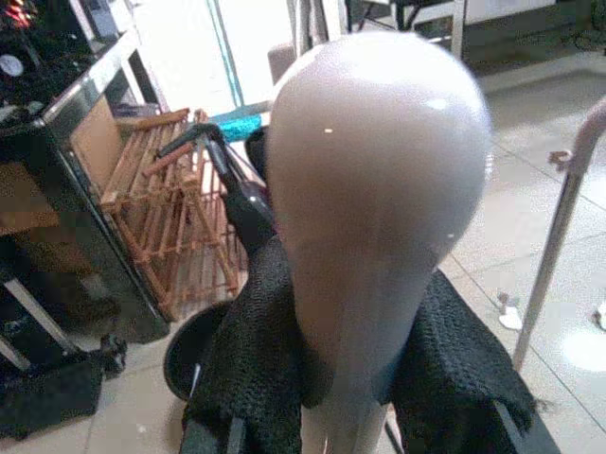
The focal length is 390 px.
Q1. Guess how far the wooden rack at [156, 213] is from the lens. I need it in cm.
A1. 118.9

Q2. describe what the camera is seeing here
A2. A glossy pale bulb-shaped object stands close to the camera with dark textured material on both sides, and behind it are a wooden slatted rack, a dark cabinet and a light tiled floor.

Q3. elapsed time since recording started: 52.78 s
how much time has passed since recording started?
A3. 52.78 s have passed since recording started.

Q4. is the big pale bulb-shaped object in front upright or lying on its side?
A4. upright

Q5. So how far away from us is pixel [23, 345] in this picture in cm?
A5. 100.6

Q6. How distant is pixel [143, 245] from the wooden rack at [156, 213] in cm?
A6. 14.5

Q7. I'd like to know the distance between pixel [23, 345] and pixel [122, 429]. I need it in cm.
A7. 35.4

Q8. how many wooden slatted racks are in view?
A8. There is one wooden slatted rack.

